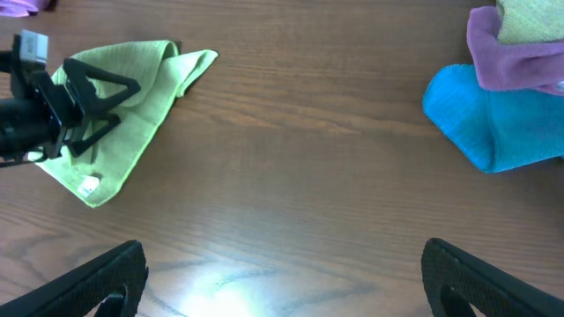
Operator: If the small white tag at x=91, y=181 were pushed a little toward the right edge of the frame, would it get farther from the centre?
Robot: no
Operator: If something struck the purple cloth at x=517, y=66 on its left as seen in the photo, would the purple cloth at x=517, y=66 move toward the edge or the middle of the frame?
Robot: the edge
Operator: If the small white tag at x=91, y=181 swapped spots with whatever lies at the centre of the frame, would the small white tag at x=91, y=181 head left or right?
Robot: right
